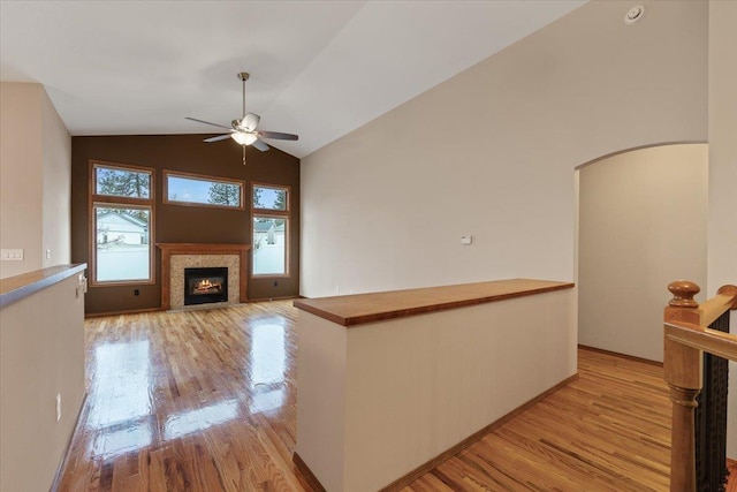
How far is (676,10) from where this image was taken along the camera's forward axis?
2602 millimetres

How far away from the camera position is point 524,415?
102 inches

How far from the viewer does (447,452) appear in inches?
80.0

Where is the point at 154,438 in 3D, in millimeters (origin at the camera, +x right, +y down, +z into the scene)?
(-1424, 1282, 2238)

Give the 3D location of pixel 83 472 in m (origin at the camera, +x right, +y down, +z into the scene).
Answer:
(-1.61, 1.28, 1.90)

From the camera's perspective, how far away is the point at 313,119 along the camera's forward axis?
632 cm

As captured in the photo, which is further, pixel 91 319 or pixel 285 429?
pixel 91 319

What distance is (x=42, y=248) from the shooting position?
153 inches

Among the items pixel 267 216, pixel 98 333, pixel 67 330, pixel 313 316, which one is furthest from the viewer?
pixel 267 216

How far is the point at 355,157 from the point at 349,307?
5.01 meters

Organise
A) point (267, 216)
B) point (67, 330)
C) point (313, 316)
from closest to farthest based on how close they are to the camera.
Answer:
point (313, 316)
point (67, 330)
point (267, 216)

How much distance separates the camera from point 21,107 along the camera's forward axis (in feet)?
12.3

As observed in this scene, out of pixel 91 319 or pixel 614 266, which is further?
pixel 91 319

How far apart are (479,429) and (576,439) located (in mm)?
655

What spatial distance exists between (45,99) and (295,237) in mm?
5063

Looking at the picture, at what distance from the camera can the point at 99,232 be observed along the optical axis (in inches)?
241

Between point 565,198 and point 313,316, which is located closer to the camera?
point 313,316

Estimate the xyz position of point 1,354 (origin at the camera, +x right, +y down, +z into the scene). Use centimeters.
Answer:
(-122, 36, 112)

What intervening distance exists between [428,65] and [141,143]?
18.1ft

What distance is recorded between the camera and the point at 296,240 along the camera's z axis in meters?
8.39

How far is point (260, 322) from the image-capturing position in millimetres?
5637

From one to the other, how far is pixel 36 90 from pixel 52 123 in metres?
0.64

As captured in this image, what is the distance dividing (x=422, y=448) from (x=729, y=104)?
8.64 ft
